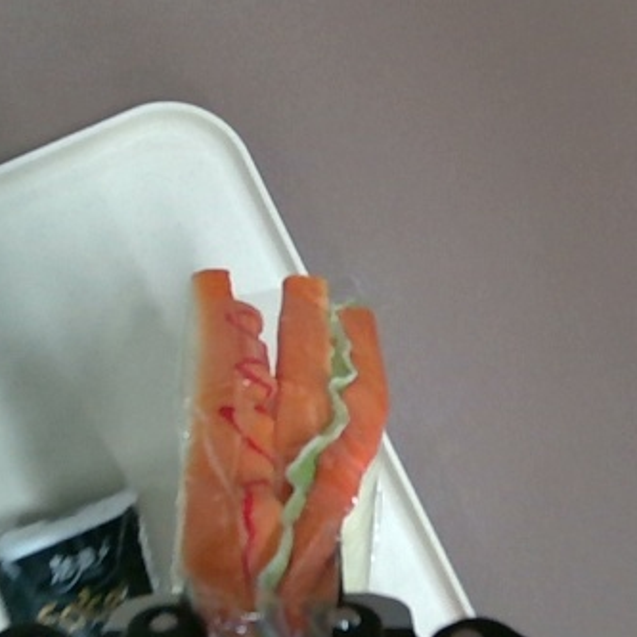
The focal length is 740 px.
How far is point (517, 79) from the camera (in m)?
0.347
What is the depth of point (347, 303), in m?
0.323
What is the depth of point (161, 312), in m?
0.301
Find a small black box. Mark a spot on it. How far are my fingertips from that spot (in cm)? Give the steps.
Where the fingertips would meet: pixel (277, 556), depth ≈ 15.5 cm
Small black box: pixel (65, 571), depth ≈ 26.8 cm
Forward = object depth − fingertip depth = 26.8 − 15.5 = 11.3 cm
Right of the fingertips ≈ -8.4 cm
Down from the fingertips ≈ 4.4 cm
Straight-line distance = √(forward² + right² + down²) = √(11.3² + (-8.4)² + 4.4²) = 14.8 cm
